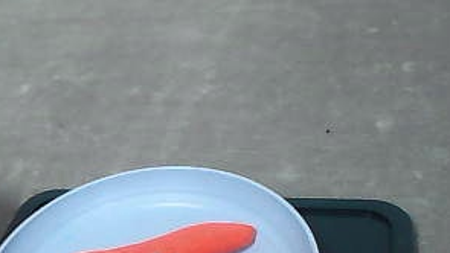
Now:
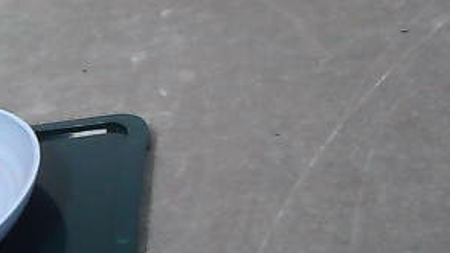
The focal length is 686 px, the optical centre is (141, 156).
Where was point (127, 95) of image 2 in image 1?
[379, 171]
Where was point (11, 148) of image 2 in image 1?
[277, 230]
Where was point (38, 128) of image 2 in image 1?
[297, 205]
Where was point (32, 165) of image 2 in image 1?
out of view
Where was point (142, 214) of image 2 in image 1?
out of view
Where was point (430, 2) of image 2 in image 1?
out of view
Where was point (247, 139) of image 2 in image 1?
out of view
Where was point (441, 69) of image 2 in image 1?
out of view
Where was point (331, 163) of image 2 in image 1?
out of view
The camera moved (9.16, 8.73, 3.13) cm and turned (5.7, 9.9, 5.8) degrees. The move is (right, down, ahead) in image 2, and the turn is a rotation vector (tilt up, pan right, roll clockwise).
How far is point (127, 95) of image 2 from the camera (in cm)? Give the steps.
In image 1: (379, 171)
Lens distortion: small
With the camera's turn undone = (379, 171) rotated by (-5.7, -9.9, -5.8) degrees = (257, 220)
Shift in x = 257 − 127 = 130 px
Pixels from centre = 257 − 141 = 116 px
Depth = (focal length × move right − pixels from centre × move ahead) ÷ shift = (686 × 9.16 − 116 × 3.13) ÷ 130 = (6283.76 − 363.08) ÷ 130 = 5920.68 ÷ 130 = 45.5 cm
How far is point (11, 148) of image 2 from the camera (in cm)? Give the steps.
In image 1: (277, 230)
Lens distortion: small
With the camera's turn undone = (277, 230) rotated by (-5.7, -9.9, -5.8) degrees = (168, 290)
Shift in x = 168 − 11 = 157 px
Pixels from centre = 168 − 141 = 27 px
Depth = (focal length × move right − pixels from centre × move ahead) ÷ shift = (686 × 9.16 − 27 × 3.13) ÷ 157 = (6283.76 − 84.51) ÷ 157 = 6199.25 ÷ 157 = 39.5 cm
